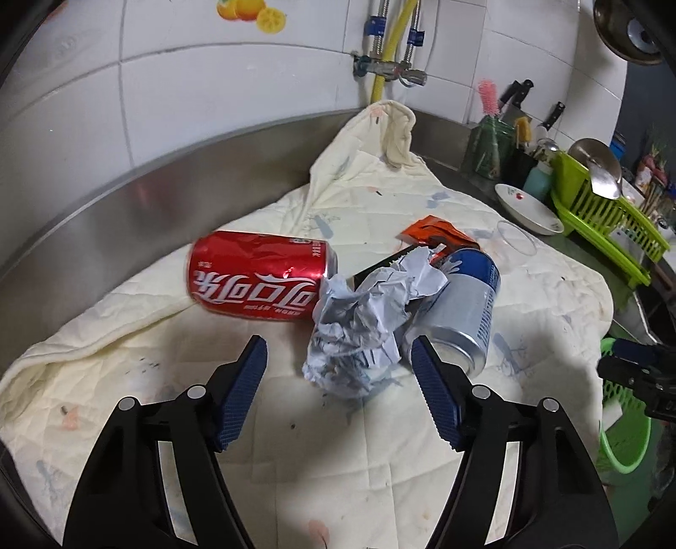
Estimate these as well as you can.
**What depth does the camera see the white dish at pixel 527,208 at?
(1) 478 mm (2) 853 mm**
1

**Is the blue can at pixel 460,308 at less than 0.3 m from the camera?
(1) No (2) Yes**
2

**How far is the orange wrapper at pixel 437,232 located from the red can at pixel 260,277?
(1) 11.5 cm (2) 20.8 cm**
2

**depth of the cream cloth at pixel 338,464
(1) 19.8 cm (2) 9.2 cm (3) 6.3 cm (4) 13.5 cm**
4

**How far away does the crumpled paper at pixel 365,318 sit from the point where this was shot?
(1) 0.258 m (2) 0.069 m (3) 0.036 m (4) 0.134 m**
4

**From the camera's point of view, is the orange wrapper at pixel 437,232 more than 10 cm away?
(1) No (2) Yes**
2

